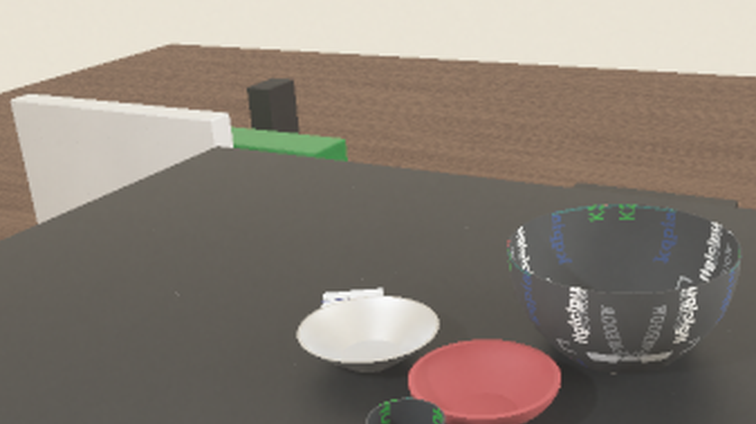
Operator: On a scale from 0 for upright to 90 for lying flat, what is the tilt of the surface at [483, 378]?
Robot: 55 deg
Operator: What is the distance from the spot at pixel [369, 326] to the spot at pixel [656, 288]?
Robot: 274 millimeters
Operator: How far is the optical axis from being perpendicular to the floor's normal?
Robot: 21 deg
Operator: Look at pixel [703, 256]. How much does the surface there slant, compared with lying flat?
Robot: 75 deg
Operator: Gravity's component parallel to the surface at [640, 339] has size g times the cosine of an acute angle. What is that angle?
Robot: 21 deg
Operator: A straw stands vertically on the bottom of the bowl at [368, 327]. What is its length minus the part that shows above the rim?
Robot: 28 millimeters
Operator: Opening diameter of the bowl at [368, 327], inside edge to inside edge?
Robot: 120 millimeters
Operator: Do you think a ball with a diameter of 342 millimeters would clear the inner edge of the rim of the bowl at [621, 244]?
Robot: no
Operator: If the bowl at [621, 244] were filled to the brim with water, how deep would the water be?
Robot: 92 millimeters
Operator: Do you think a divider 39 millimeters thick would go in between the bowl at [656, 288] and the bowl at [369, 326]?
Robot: yes
